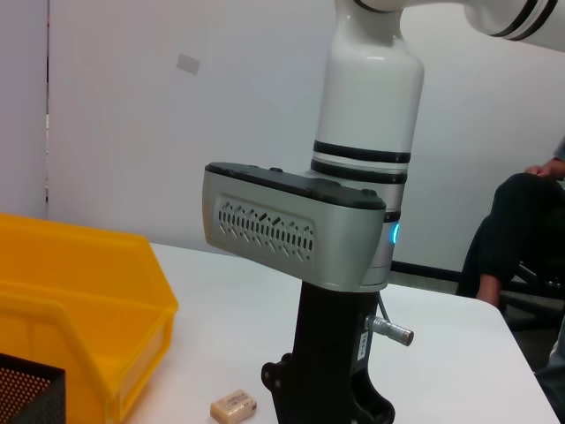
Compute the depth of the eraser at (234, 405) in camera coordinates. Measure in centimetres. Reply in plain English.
Roughly 44 centimeters.
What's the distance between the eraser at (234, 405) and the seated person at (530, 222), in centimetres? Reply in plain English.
That's roughly 193 centimeters.
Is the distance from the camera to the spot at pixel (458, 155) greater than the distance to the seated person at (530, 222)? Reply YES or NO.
YES
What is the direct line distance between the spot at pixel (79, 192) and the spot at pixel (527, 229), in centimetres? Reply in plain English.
Somewhere around 179 centimeters.
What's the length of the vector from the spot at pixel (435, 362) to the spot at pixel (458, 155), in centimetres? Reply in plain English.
Just about 230 centimeters.
